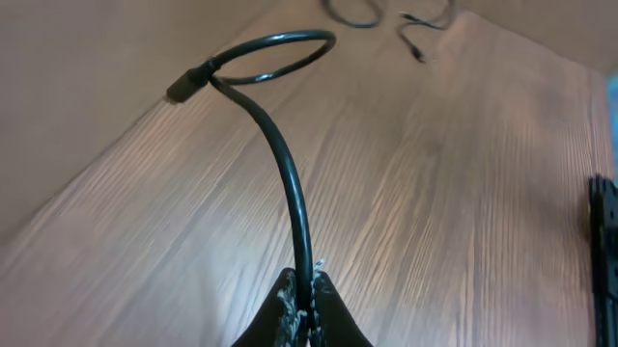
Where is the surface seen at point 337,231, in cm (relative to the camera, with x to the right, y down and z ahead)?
(4.0, 8.4, 45.5)

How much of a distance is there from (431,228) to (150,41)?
0.492 meters

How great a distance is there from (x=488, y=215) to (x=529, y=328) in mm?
171

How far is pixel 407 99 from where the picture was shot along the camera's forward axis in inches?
24.46

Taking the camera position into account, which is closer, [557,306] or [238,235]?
[238,235]

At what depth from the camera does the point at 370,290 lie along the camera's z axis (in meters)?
0.422

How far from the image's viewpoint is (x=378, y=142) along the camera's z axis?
553 mm

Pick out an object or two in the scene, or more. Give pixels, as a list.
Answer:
- cable (288,173)

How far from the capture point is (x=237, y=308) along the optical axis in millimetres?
380

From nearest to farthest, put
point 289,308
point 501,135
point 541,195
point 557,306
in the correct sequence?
point 289,308
point 557,306
point 541,195
point 501,135

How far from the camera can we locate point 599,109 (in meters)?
0.738

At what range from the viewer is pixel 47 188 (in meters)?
0.390

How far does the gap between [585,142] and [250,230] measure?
2.390ft

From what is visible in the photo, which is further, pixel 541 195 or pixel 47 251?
pixel 541 195

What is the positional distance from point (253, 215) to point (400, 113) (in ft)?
1.129

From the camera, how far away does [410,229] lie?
47.9cm

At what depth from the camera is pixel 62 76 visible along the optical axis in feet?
1.108

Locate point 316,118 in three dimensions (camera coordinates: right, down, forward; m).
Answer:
(0.011, -0.098, 0.552)
